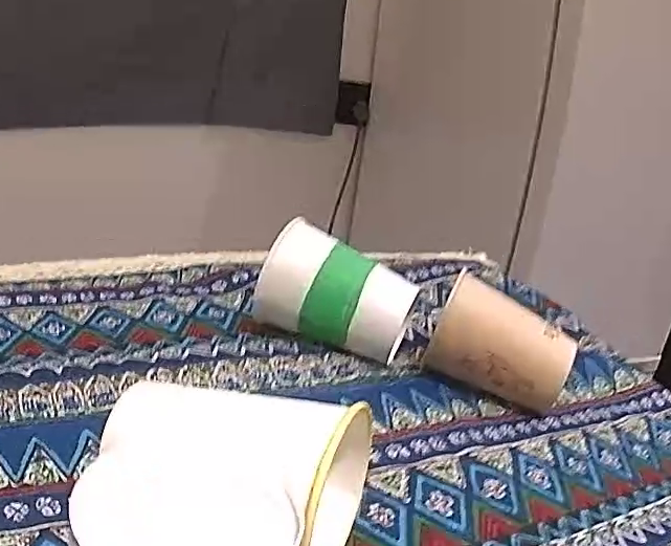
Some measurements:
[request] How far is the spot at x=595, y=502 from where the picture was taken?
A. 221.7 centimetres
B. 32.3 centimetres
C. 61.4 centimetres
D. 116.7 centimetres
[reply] B
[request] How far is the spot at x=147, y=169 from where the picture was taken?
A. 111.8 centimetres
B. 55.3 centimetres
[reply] A
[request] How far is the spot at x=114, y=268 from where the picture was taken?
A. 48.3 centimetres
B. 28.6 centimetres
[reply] A
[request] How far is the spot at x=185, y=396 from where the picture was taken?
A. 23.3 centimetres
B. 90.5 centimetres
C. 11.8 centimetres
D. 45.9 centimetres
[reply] A
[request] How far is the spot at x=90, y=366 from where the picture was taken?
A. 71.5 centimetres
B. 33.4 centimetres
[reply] B
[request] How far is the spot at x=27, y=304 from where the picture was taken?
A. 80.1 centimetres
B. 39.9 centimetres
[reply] B
